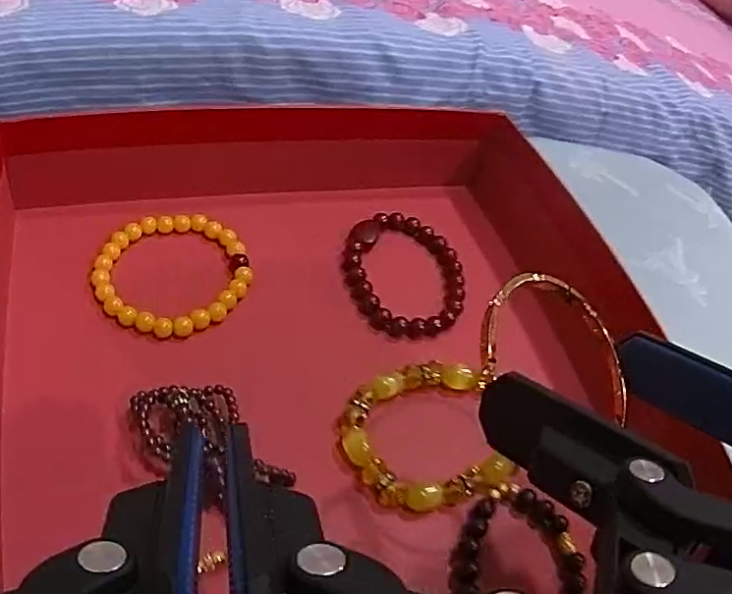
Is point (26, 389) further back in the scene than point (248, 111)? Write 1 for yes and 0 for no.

0

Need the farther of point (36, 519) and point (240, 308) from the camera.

point (240, 308)

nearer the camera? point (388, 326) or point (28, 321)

point (28, 321)

